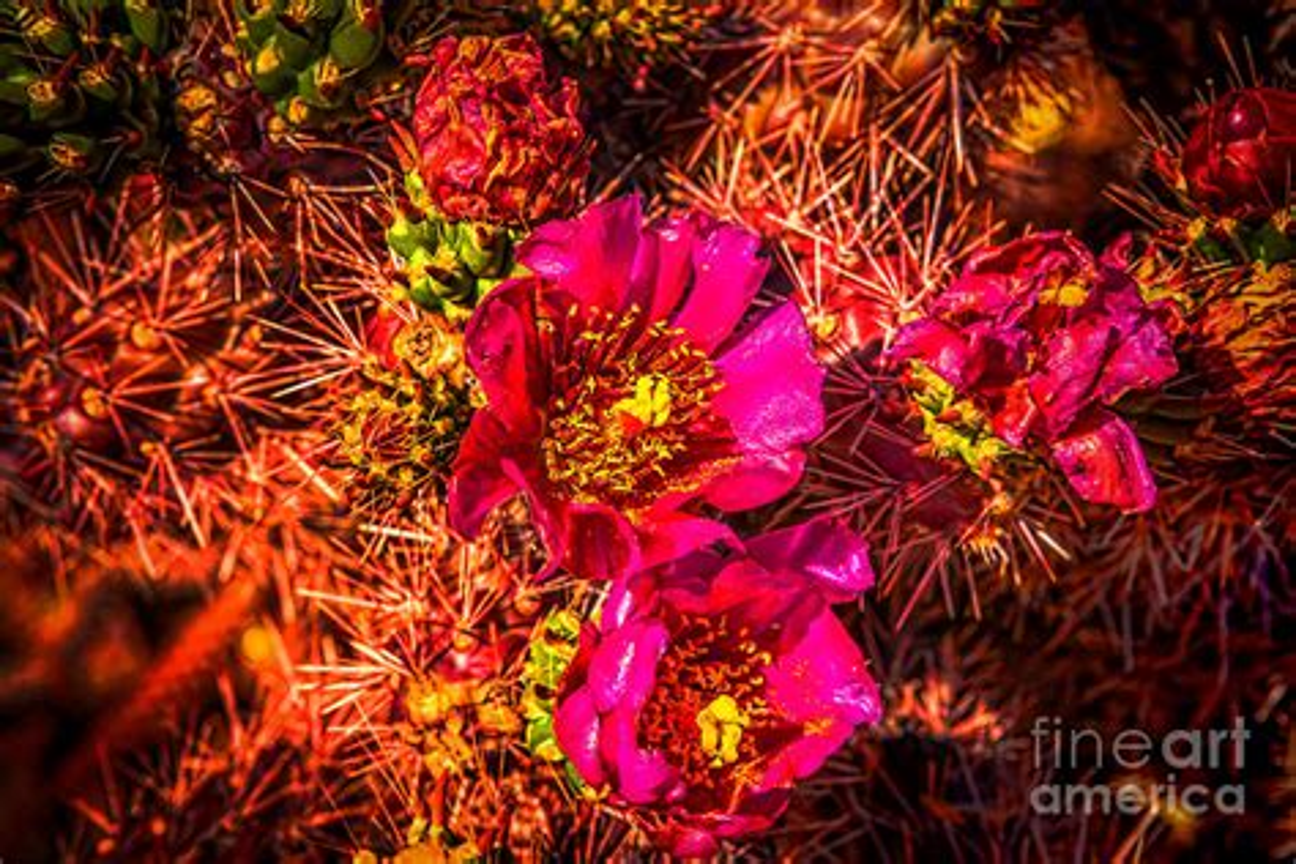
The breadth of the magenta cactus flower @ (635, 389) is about 5.9 cm.
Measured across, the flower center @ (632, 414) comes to 3.3 cm.
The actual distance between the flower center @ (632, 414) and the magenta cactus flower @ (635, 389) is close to 0.5 cm.
